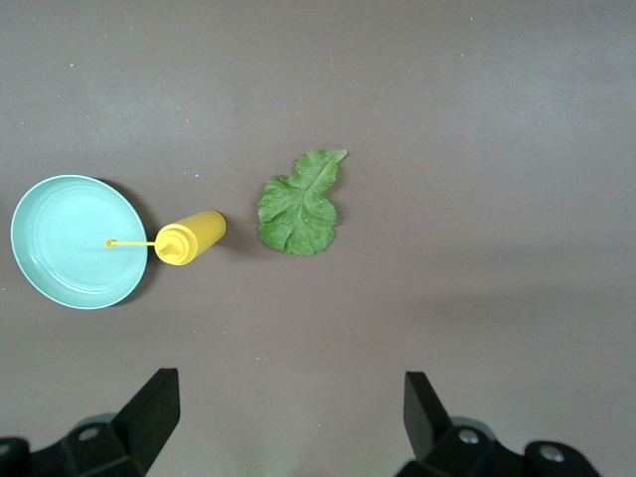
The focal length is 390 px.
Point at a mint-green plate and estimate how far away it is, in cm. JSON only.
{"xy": [65, 218], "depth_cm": 56.2}
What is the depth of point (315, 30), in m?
0.511
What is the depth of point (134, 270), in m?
0.564
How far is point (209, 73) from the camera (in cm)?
52.4
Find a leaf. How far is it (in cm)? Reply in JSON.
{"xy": [296, 216], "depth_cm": 55.0}
